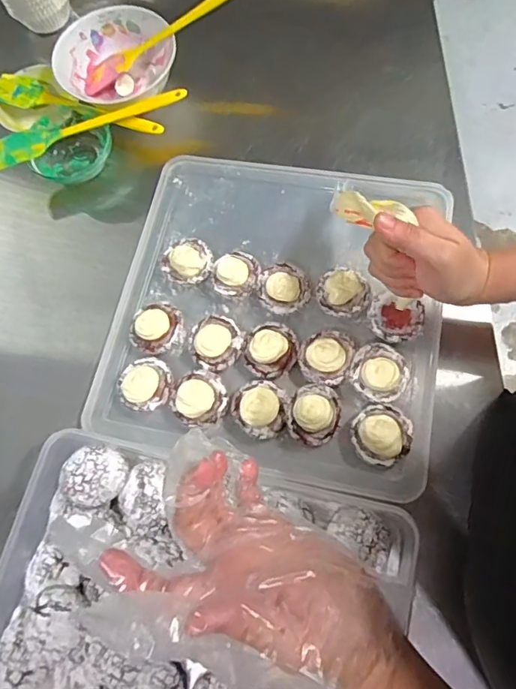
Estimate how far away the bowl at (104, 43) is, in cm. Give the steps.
Edges: (51, 57), (175, 56)
True size ≈ 13.7 cm
Size in pixels = √((175 − 51)² + (57 − 56)²) = 124 px
Focal length ≈ 510 px
Depth = focal length × true size ÷ size in pixels = 510 × 13.7 ÷ 124 = 56.3 cm
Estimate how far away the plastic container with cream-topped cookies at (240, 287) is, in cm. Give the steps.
Edges: (122, 287), (438, 357)
True size ≈ 30.3 cm
Size in pixels = √((438 − 122)² + (357 − 287)²) = 324 px
Depth = focal length × true size ÷ size in pixels = 510 × 30.3 ÷ 324 = 47.7 cm
